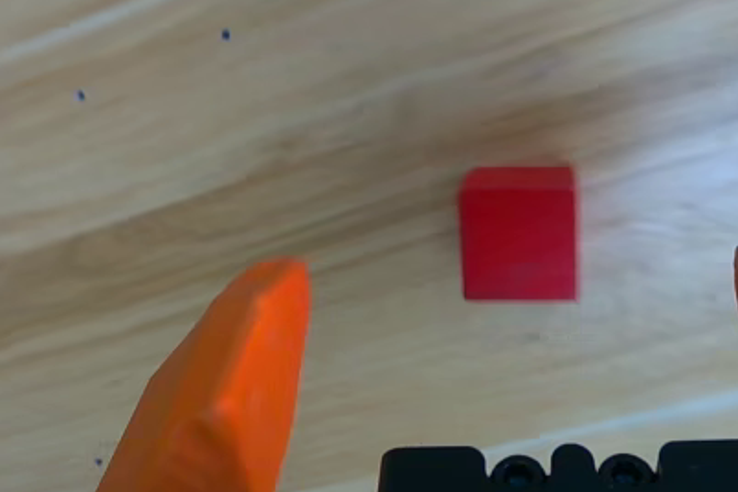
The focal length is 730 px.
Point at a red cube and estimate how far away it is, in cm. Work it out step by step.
Location: (518, 232)
Endpoints: (459, 233), (579, 233)
Size in the image = 579 - 459 = 120 px
Real size ~ 3.8 cm
Depth = focal length * real size / size in the image = 730 * 3.8 / 120 = 23.1 cm
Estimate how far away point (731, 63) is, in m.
0.257
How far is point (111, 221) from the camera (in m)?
0.300
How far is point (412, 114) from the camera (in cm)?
27.4
